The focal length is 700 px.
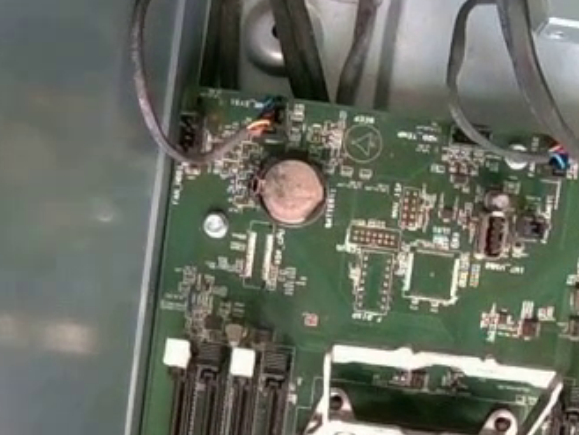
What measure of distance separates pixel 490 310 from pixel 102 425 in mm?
124

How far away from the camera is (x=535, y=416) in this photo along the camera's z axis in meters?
0.215

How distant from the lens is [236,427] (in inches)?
8.97

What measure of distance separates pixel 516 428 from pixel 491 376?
0.063ft

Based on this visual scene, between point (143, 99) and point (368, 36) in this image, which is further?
point (368, 36)

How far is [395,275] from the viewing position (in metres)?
0.226

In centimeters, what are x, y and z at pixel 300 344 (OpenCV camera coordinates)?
(0.4, 4.2, 23.0)

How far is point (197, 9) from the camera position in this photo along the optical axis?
24.4 centimetres

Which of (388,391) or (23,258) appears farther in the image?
(388,391)

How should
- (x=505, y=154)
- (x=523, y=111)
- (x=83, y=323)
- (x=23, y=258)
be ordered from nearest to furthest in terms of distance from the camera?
(x=23, y=258) → (x=83, y=323) → (x=505, y=154) → (x=523, y=111)

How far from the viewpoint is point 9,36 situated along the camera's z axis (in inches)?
5.48

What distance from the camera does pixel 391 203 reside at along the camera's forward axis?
0.744 feet

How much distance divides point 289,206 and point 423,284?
5.0 cm

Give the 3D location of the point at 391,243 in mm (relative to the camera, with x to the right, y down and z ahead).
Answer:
(34, 9, 226)

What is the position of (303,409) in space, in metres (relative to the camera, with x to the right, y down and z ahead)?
(0.005, 0.064, 0.229)

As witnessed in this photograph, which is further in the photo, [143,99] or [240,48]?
[240,48]

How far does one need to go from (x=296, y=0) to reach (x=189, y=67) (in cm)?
4.2

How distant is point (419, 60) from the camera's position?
0.241m

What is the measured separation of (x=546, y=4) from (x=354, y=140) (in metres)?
0.094

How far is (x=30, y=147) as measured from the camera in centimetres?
15.1

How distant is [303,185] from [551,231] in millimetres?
82

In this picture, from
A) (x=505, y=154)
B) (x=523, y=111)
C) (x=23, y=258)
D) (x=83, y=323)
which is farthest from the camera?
(x=523, y=111)

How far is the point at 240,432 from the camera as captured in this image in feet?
0.748
